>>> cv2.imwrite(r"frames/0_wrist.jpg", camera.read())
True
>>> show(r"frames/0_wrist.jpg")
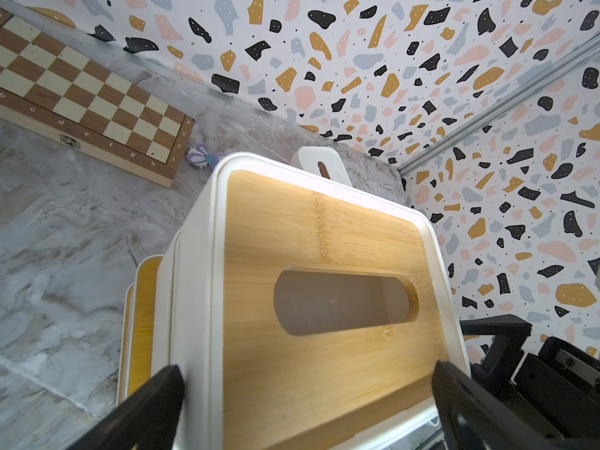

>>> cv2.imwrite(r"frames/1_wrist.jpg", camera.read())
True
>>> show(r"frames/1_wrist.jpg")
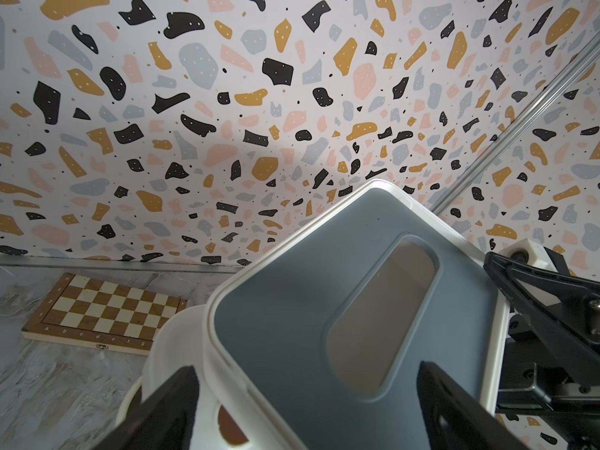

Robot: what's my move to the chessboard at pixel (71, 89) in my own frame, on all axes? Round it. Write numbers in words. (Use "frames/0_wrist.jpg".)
Twelve inches left, four inches up and twelve inches forward.

